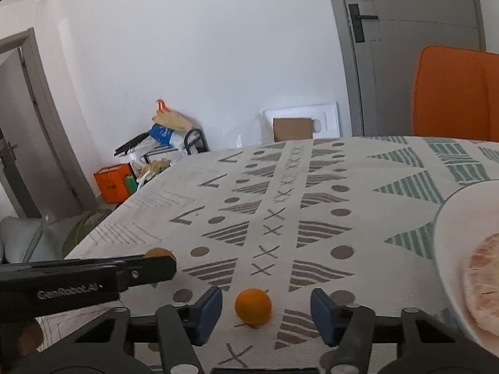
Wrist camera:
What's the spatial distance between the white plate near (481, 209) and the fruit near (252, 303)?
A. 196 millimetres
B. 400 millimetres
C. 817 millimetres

A. 196 millimetres

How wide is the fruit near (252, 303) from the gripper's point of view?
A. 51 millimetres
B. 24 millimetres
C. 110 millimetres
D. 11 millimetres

B. 24 millimetres

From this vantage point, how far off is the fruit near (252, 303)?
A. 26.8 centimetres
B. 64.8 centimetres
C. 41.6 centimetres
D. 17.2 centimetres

D. 17.2 centimetres

